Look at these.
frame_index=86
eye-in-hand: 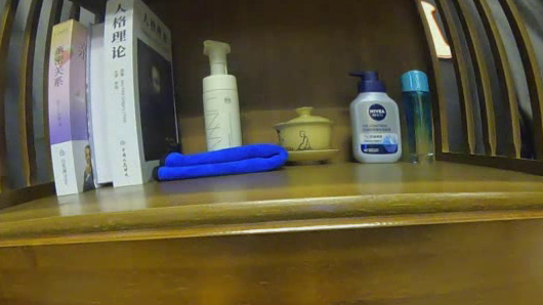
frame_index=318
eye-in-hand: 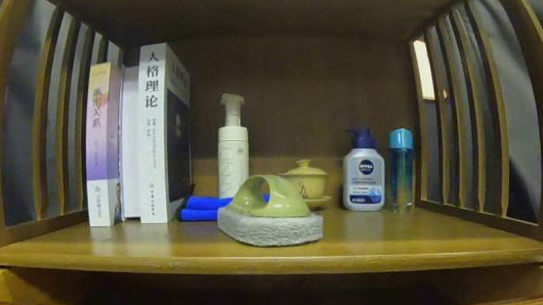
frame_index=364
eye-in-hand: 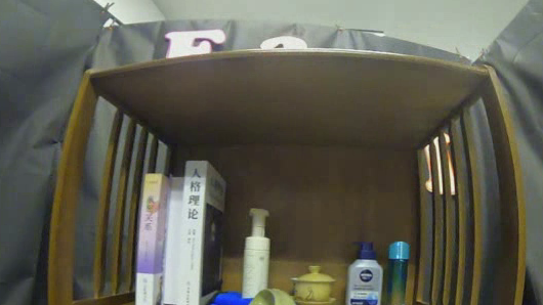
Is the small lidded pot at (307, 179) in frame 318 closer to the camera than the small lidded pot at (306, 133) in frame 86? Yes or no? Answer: no
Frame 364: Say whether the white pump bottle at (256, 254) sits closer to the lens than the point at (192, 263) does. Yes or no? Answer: no
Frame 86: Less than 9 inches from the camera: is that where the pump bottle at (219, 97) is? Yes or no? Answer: no
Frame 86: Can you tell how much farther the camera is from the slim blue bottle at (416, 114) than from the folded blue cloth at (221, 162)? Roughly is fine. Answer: 3 inches
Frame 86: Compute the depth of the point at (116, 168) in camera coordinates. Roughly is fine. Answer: 13 inches
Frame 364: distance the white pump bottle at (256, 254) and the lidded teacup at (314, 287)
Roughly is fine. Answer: 5 inches
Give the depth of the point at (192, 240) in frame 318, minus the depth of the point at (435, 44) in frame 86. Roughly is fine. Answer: -7 inches
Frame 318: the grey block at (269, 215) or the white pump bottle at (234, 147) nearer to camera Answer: the grey block
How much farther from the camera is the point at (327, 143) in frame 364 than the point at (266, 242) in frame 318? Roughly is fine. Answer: 18 inches
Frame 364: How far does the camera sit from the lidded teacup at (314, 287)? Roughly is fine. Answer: 20 inches
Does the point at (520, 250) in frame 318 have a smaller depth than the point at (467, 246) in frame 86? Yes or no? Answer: no
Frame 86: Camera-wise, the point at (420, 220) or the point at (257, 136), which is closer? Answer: the point at (420, 220)
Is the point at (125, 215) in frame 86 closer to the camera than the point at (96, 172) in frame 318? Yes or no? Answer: yes
